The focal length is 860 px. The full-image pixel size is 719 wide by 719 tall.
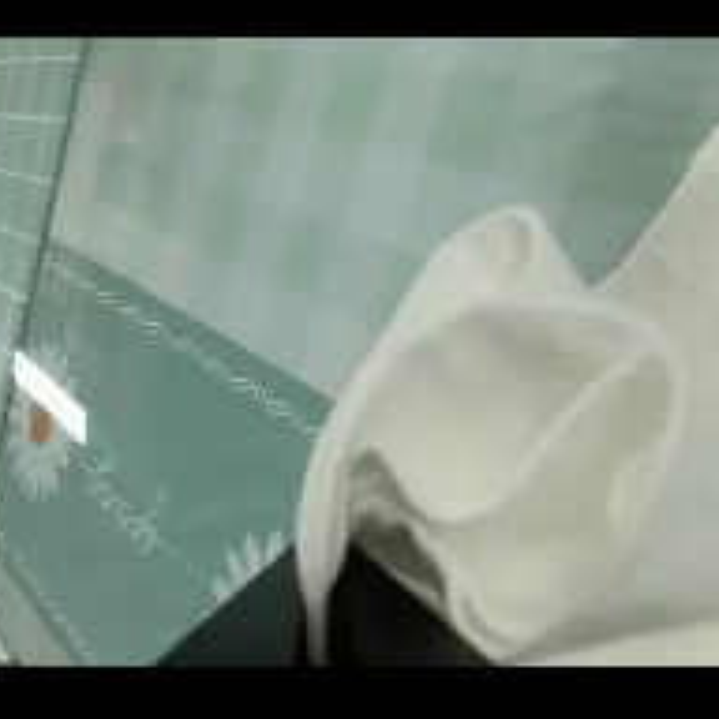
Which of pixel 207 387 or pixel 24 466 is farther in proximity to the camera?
pixel 24 466

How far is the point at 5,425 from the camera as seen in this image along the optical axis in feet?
2.338

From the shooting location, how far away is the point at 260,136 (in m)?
0.471

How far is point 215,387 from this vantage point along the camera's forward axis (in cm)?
48.8

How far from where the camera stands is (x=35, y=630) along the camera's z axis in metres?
0.654

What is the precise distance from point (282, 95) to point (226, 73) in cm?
5.9

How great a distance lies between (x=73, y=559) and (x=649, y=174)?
480 mm

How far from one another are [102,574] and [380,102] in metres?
0.366

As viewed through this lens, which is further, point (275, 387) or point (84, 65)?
point (84, 65)

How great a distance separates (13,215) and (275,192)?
0.360 metres

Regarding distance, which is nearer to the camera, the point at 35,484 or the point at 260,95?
the point at 260,95

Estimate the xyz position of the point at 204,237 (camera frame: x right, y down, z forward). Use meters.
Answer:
(-0.092, -0.072, 0.506)

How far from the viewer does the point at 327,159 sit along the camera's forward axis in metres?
0.430

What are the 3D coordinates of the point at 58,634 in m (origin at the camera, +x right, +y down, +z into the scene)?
(-0.225, 0.206, 0.623)

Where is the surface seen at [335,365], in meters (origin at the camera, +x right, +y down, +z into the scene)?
(-0.012, 0.003, 0.415)

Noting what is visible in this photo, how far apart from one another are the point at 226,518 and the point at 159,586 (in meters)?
0.086

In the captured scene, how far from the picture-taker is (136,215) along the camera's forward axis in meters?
0.566

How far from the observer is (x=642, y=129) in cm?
30.9

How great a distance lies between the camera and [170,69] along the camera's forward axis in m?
0.544

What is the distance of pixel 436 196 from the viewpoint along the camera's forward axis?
1.231ft

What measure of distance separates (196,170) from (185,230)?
3.6 centimetres
